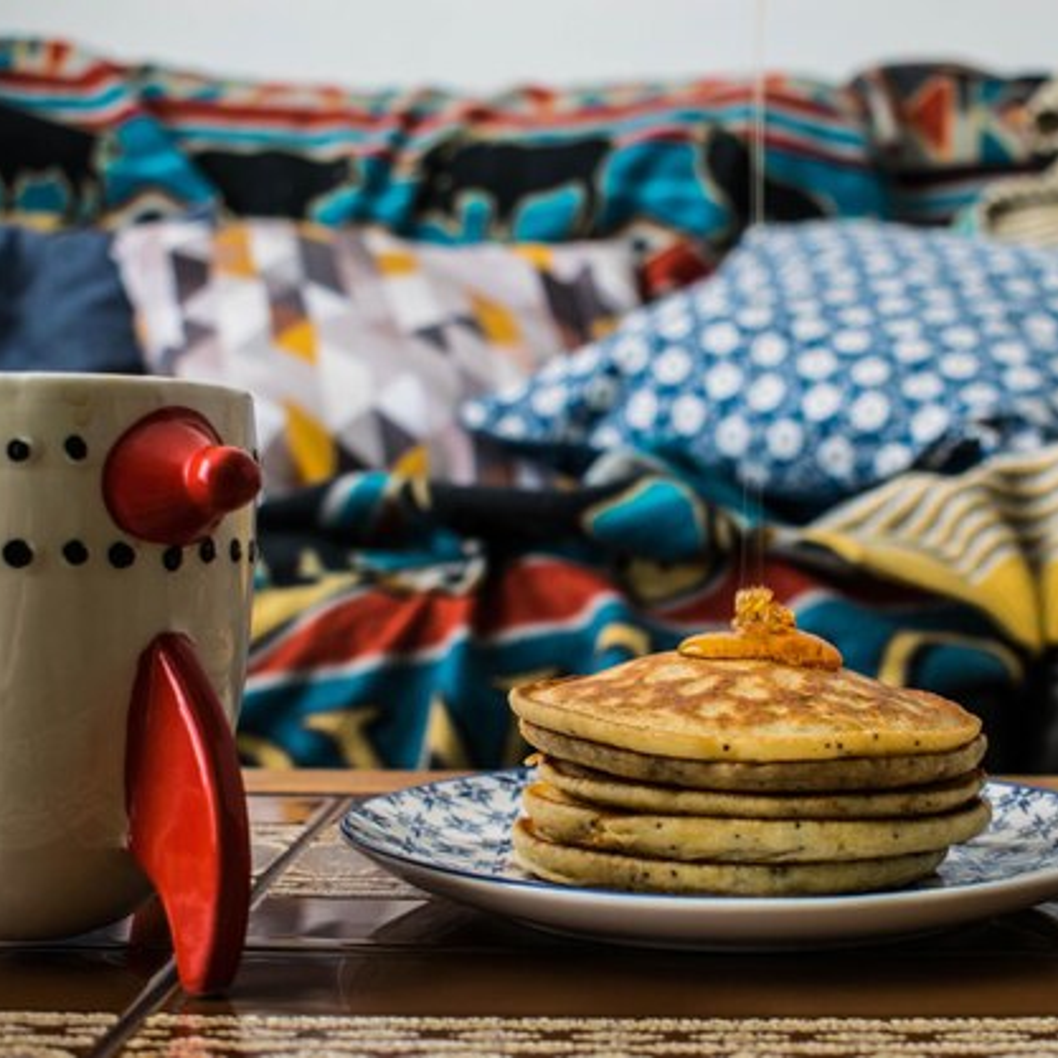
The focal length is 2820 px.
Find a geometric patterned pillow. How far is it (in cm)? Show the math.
Position in the image: (364, 333)
Edge pixels: (140, 323), (607, 328)
Size in the image = sqrt((607 - 140)^2 + (328 - 323)^2) = 467 px
Real size ≈ 25.9 cm
Depth = focal length * real size / size in the image = 2820 * 25.9 / 467 = 156.4 cm
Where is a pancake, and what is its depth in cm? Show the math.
Position in the image: (744, 714)
Edge pixels: (511, 698), (978, 724)
Size in the image = sqrt((978 - 511)^2 + (724 - 698)^2) = 468 px
Real size ≈ 13.0 cm
Depth = focal length * real size / size in the image = 2820 * 13.0 / 468 = 78.3 cm
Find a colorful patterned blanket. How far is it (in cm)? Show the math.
Position in the image: (529, 610)
Edge pixels: (254, 625), (970, 610)
Size in the image = sqrt((970 - 254)^2 + (625 - 610)^2) = 716 px
Real size ≈ 32.0 cm
Depth = focal length * real size / size in the image = 2820 * 32.0 / 716 = 126.0 cm
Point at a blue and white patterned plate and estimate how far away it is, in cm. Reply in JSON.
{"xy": [957, 891], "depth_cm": 77.1}
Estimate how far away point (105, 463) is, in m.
0.781
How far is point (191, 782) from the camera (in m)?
0.777
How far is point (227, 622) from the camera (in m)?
0.805
